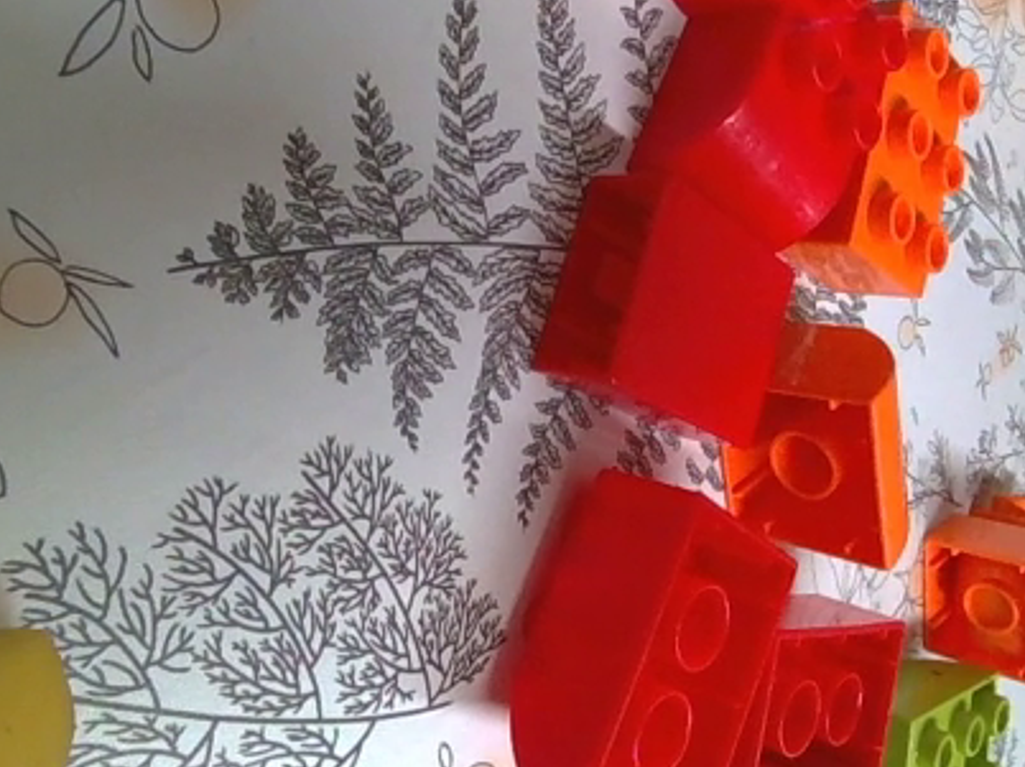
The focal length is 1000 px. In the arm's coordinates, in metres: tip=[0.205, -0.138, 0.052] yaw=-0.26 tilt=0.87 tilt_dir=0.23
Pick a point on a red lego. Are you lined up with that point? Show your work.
Red lego: pixel (651, 620)
Where the gripper would land, going straight down: (316, 567)
Error right in the image ≈ 0.037 m
Error up in the image ≈ -0.012 m
Image right, in the arm's axes = (cos(yaw), sin(yaw)) = (cos(-0.26), sin(-0.26)) = (0.966, -0.257)
Image up, in the arm's axes = (-sin(yaw), cos(yaw)) = (0.257, 0.966)
Move = error right × image right + error up × image up = 0.037 × (0.966, -0.257) + (-0.012) × (0.257, 0.966) = (0.033, -0.021) m
Goal = tip + move = (0.205, -0.138) + (0.033, -0.021) = (0.238, -0.159) m
Distance to move = √(0.033² + (-0.021)²) = 0.039 m
Lined up (within 0.02 m)? 0.039 ≥ 0.02, so no
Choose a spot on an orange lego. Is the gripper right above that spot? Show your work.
Orange lego: pixel (817, 482)
Where the gripper would land, going straight down: (316, 567)
Error right in the image ≈ 0.087 m
Error up in the image ≈ -0.004 m
Image right, in the arm's axes = (cos(yaw), sin(yaw)) = (cos(-0.26), sin(-0.26)) = (0.966, -0.257)
Image up, in the arm's axes = (-sin(yaw), cos(yaw)) = (0.257, 0.966)
Move = error right × image right + error up × image up = 0.087 × (0.966, -0.257) + (-0.004) × (0.257, 0.966) = (0.083, -0.026) m
Goal = tip + move = (0.205, -0.138) + (0.083, -0.026) = (0.288, -0.164) m
Distance to move = √(0.083² + (-0.026)²) = 0.087 m
Lined up (within 0.02 m)? 0.087 ≥ 0.02, so no
